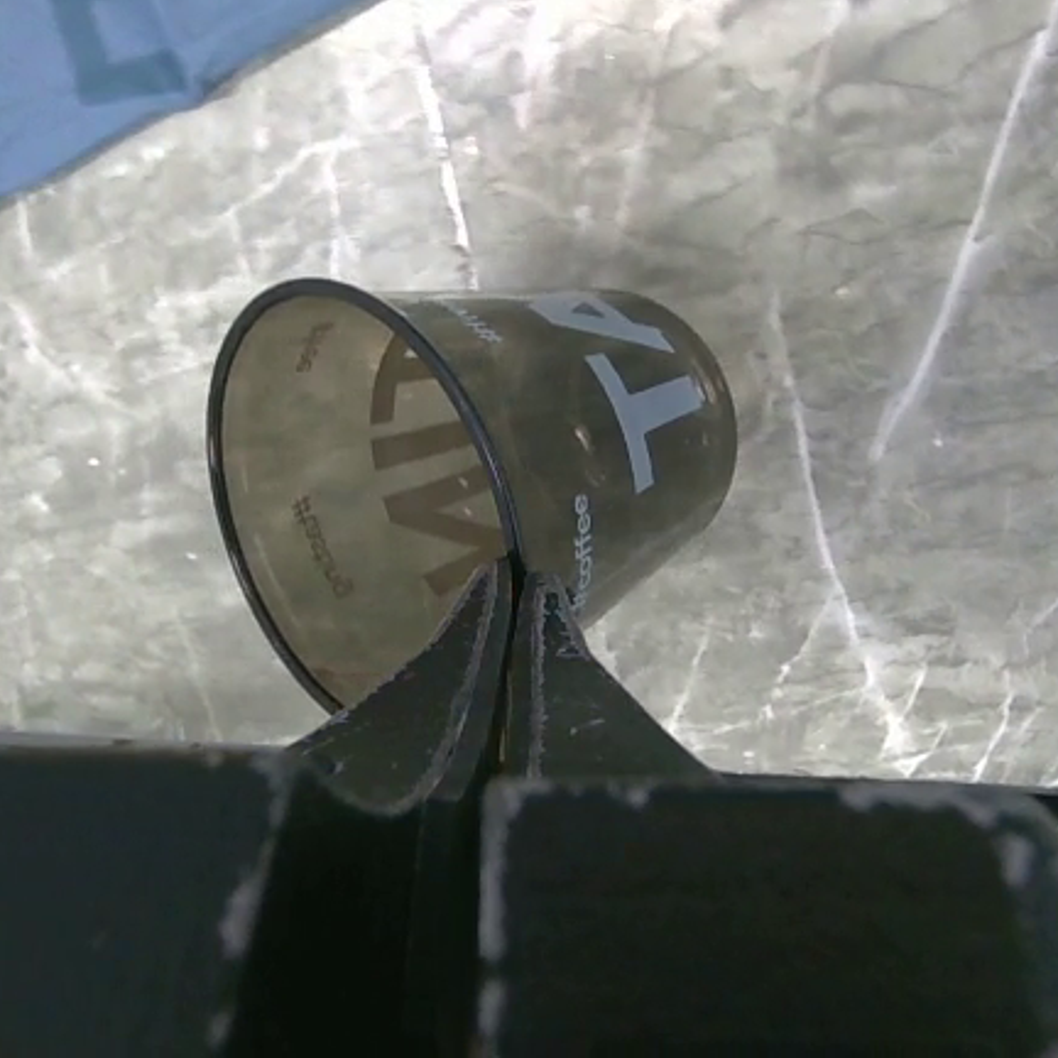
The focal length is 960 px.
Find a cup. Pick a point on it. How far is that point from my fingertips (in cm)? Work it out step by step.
Where the fingertips would meet: pixel (524, 590), depth ≈ 14.9 cm
Cup: pixel (405, 439), depth ≈ 20.7 cm
Ahead = object depth - fingertip depth = 20.7 - 14.9 = 5.8 cm
Right of the fingertips ≈ -2.8 cm
Down from the fingertips ≈ -2.6 cm
Straight-line distance = √(ahead² + right² + down²) = √(5.8² + (-2.8)² + (-2.6)²) = 6.9 cm
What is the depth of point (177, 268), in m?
0.276
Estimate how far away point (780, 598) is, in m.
0.266
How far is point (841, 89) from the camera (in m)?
0.208
